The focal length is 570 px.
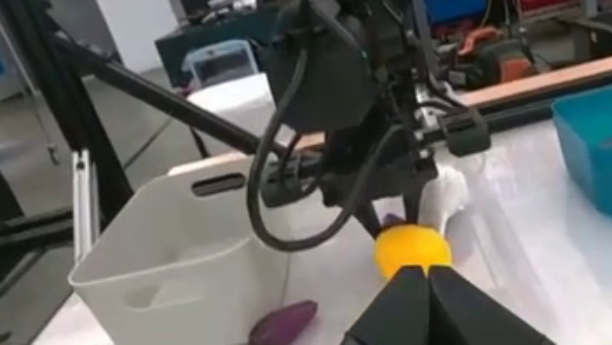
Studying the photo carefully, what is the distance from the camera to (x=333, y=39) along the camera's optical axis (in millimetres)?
316

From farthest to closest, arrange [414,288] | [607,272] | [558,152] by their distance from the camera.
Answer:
[558,152]
[607,272]
[414,288]

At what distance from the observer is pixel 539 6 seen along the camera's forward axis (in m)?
3.647

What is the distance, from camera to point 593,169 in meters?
0.418

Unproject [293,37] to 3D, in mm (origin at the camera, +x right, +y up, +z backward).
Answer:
(-6, 75, -317)

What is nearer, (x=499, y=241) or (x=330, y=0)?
(x=330, y=0)

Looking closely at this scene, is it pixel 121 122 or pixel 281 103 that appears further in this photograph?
pixel 121 122

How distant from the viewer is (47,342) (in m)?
0.526

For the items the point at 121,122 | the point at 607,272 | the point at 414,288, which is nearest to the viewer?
the point at 414,288

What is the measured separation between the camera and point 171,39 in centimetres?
306.1

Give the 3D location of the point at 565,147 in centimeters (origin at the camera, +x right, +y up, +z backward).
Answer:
(23.6, 2.3, -48.8)

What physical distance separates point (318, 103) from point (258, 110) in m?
1.938

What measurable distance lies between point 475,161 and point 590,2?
327.2cm

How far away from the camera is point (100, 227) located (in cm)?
70.9

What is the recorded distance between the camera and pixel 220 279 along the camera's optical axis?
1.317ft

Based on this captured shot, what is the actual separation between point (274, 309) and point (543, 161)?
31.8 cm

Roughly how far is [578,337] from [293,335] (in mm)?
196

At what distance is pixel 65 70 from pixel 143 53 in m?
4.141

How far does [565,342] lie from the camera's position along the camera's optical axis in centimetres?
33.0

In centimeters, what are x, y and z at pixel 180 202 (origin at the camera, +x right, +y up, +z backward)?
(-12.5, -3.2, -59.3)

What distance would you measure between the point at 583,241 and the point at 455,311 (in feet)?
1.283

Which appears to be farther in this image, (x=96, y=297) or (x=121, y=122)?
(x=121, y=122)

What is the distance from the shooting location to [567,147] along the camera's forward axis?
1.576ft
